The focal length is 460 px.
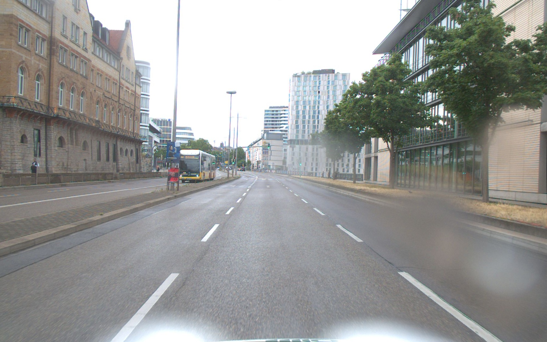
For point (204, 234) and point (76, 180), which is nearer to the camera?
point (204, 234)

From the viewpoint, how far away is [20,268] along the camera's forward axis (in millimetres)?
7116

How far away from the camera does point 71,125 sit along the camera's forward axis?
46.5m

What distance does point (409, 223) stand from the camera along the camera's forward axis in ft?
47.5

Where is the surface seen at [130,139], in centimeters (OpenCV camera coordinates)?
(-2243, -420, 7002)

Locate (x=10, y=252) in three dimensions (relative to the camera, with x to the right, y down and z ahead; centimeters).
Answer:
(-465, 140, 800)

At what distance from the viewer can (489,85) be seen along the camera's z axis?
63.6 ft

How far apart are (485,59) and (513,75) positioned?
1460mm

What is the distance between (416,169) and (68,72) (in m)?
36.5

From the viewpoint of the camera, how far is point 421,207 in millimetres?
17244

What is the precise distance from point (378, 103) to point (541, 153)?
11215mm

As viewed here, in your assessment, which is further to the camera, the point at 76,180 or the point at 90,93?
the point at 90,93

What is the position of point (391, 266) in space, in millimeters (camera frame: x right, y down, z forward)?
(1852, 1527, 7537)

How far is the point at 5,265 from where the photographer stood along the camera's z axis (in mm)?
7249

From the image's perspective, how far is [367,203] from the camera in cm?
2389

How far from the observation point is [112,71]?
6103 cm

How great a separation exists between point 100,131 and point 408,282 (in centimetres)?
5644

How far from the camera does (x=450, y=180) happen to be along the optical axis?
143ft

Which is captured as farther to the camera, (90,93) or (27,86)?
(90,93)

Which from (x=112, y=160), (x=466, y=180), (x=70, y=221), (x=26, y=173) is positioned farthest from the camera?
(x=112, y=160)

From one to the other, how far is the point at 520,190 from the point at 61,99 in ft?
134

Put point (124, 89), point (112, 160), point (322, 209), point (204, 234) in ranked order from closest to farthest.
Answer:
point (204, 234) < point (322, 209) < point (112, 160) < point (124, 89)

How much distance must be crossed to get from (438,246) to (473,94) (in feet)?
44.8
